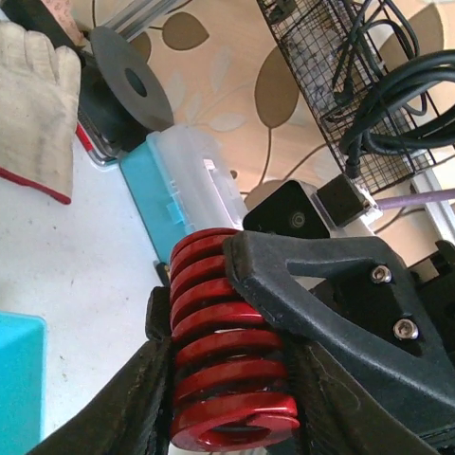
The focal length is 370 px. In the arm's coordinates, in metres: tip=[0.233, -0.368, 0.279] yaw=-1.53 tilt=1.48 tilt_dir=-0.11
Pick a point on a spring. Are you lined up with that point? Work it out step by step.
Spring: pixel (233, 403)
Spot straight below the gripper: (237, 362)
Gap right in the picture ≈ -0.012 m
Gap up in the picture ≈ -0.019 m
Picture right, in the arm's axes = (cos(yaw), sin(yaw)) = (cos(-1.53), sin(-1.53)) = (0.041, -0.999)
Picture up, in the arm's axes = (-sin(yaw), cos(yaw)) = (0.999, 0.041)
Move = gap right · picture right + gap up · picture up = -0.012 · (0.041, -0.999) + (-0.019) · (0.999, 0.041) = (-0.019, 0.011) m
New position = tip + move = (0.233, -0.368) + (-0.019, 0.011) = (0.214, -0.357) m
Distance to move = √((-0.019)² + 0.011²) = 0.022 m
Lined up (within 0.02 m)? 0.022 ≥ 0.02, so no
